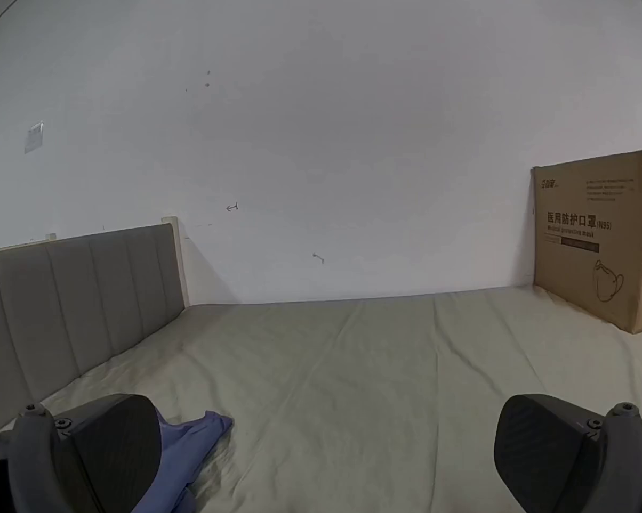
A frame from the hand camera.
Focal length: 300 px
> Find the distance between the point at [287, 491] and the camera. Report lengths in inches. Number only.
12.6
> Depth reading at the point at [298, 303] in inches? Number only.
45.4
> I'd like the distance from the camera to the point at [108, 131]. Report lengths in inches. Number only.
45.6
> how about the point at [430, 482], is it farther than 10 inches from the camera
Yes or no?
Yes
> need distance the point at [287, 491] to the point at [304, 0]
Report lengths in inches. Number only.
61.3
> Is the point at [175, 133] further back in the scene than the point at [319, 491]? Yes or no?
Yes
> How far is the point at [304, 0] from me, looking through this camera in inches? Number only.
38.9
